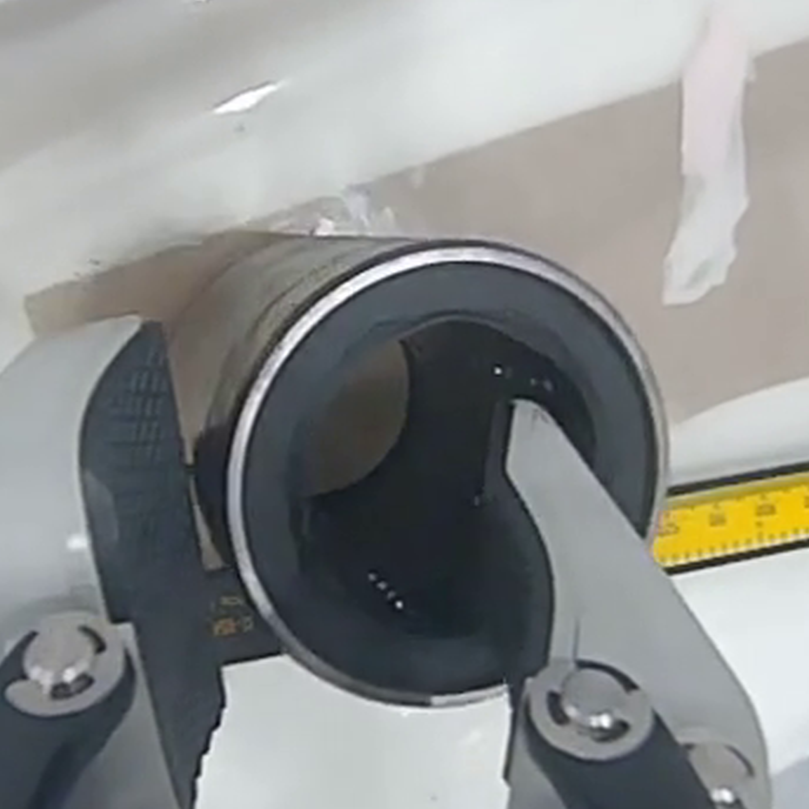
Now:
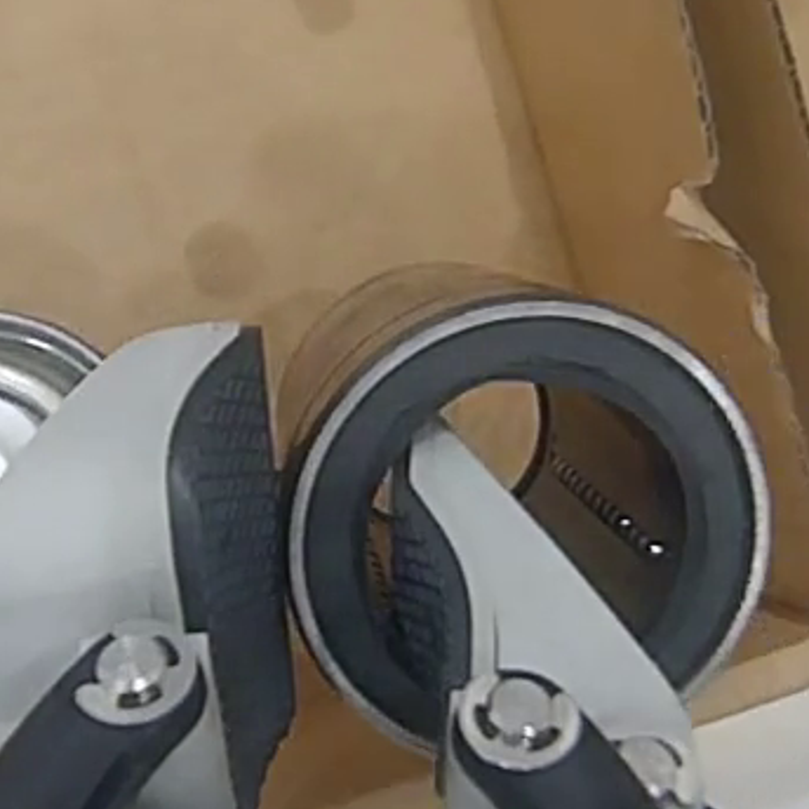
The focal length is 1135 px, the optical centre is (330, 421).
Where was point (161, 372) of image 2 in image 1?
moved
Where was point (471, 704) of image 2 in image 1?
on the gripper
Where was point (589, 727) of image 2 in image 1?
on the gripper
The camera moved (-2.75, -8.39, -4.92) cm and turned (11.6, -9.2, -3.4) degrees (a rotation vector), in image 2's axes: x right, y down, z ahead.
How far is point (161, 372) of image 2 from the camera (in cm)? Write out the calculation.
Same point in image 1: it moved, so can't triangulate
Depth ≈ 12.3 cm
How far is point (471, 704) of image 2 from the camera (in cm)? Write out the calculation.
Same point in image 1: it moves with the camera, so can't triangulate
Depth ≈ 9.5 cm
